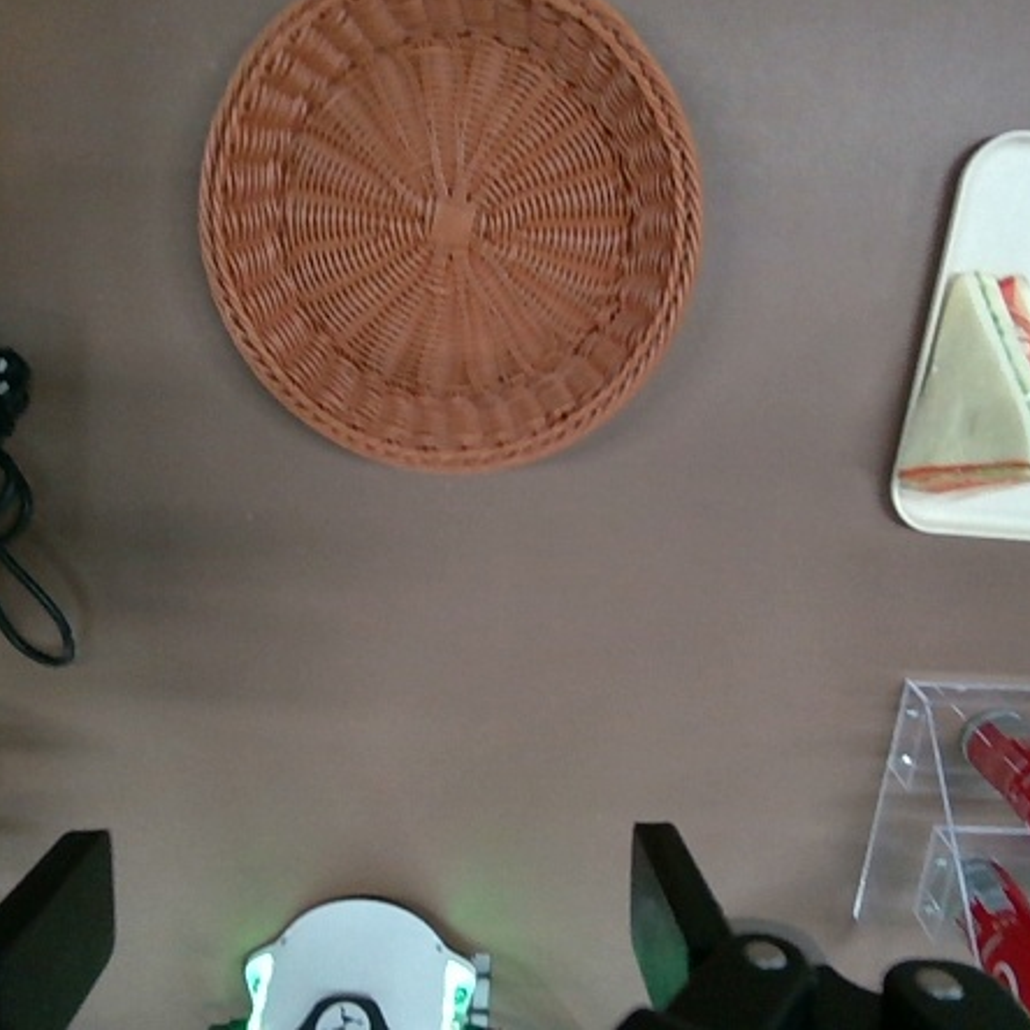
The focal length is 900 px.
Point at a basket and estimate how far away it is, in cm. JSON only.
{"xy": [448, 184], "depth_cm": 55.7}
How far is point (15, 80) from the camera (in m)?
0.550
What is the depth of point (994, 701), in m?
0.684
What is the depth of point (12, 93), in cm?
55.2
